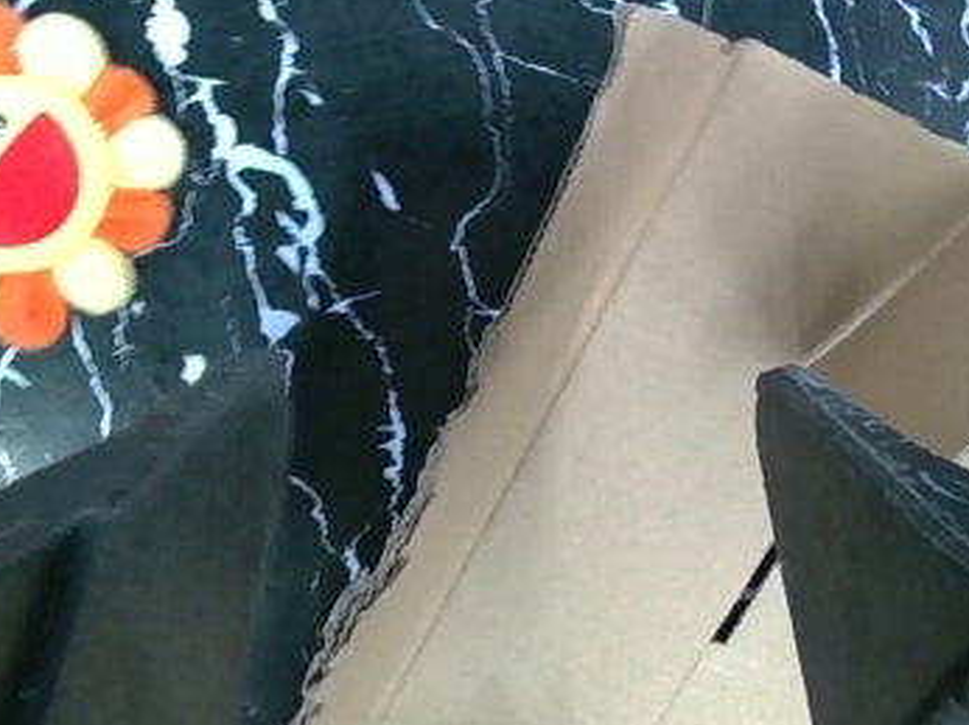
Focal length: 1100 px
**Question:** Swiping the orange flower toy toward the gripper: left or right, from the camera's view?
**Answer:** right

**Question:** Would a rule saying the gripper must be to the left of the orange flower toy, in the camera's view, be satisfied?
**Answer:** no

